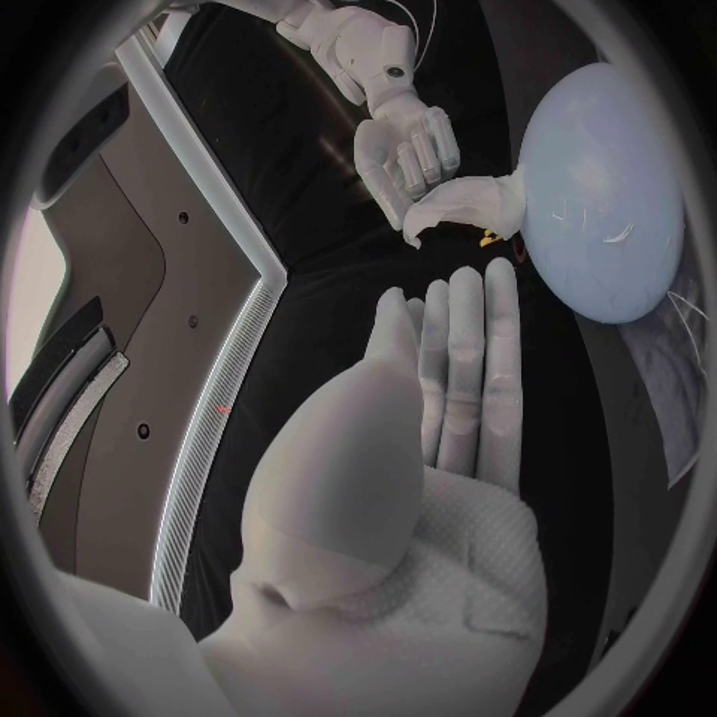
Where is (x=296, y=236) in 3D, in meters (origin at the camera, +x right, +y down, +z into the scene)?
(-0.476, -0.725, 1.356)

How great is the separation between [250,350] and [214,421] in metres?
0.458

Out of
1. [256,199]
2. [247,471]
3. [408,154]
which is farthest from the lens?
[256,199]

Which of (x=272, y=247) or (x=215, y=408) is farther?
(x=272, y=247)

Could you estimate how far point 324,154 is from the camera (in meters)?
0.896

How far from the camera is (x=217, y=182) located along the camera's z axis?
40.63 inches

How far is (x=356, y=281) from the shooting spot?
110.3cm

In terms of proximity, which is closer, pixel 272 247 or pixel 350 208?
pixel 350 208

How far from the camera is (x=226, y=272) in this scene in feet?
3.814

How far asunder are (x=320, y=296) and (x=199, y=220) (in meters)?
0.945

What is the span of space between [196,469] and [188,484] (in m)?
0.091

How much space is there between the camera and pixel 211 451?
0.993 meters

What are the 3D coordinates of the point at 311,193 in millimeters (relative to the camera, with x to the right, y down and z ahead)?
(-309, -825, 1085)

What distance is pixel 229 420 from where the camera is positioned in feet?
3.626

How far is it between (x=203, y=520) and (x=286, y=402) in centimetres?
80.3

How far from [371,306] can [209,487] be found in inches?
48.57

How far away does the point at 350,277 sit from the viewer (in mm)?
1151

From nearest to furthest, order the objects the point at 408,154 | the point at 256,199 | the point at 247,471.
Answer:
the point at 408,154 → the point at 247,471 → the point at 256,199

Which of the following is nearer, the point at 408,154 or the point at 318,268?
the point at 408,154

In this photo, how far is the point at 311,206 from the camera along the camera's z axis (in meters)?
1.153

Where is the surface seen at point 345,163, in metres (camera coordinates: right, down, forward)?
(-0.084, -0.852, 0.912)

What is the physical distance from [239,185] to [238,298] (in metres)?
0.695

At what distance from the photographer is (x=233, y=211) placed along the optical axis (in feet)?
3.831
